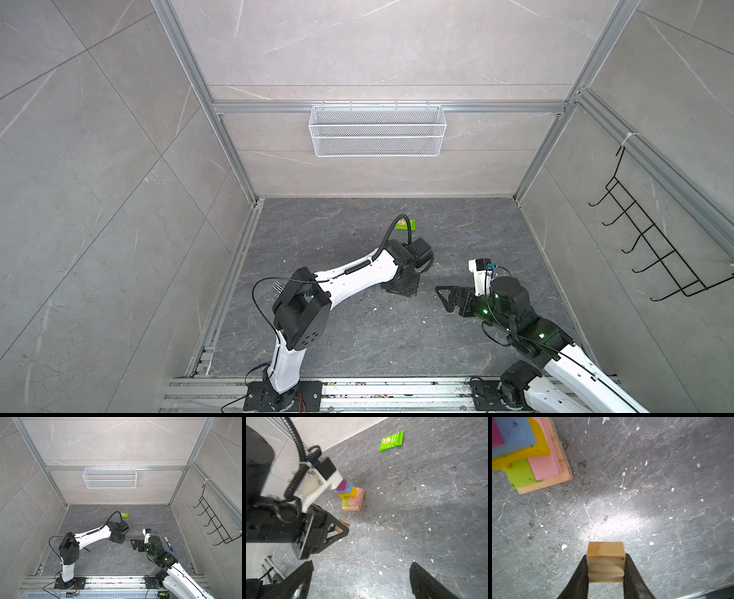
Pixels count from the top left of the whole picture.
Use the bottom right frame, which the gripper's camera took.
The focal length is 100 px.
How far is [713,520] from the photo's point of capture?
20.1 centimetres

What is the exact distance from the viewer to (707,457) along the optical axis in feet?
0.54

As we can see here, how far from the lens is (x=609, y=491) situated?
0.16 meters

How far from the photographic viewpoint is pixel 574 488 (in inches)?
6.00

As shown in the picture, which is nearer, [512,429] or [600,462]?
[512,429]

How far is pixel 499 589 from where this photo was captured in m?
0.19

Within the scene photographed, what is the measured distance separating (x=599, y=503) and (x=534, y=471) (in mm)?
94

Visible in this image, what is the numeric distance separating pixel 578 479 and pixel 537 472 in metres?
0.05

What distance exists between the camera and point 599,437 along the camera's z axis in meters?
0.14

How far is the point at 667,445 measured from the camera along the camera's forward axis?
0.15 metres

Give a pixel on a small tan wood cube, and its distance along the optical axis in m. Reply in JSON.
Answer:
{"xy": [606, 563], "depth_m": 0.080}

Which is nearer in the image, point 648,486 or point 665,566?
point 648,486

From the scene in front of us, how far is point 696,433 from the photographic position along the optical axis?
15.2 centimetres

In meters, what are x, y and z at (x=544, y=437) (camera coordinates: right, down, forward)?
(-0.075, -0.072, 0.103)

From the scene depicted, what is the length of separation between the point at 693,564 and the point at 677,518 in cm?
11.0

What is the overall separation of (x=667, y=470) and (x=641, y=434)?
64 millimetres

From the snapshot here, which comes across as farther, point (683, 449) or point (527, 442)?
point (683, 449)

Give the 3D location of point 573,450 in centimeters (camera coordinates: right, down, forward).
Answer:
(-5.6, -7.6, 13.7)
